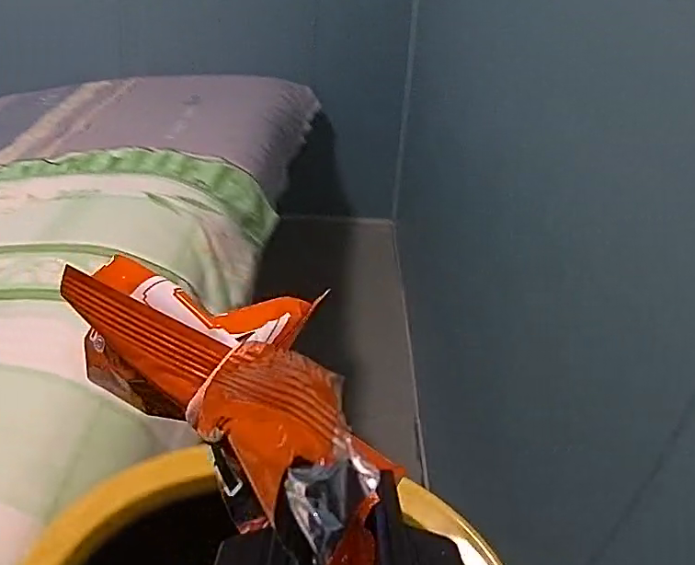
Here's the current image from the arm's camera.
I'd like to know which is nearer the camera: point (279, 233) or point (213, 0).
point (213, 0)
Find the difference in distance from the camera, point (494, 61) versus point (4, 393).
around 33.6 cm
How far does point (42, 241) lie from the point of view of this shot?
around 56.6 cm
Checking: how far is point (494, 61) from point (336, 99)?
around 98.3 cm
Quick check: how far is point (4, 393) from point (520, 262)?
around 50.4 cm
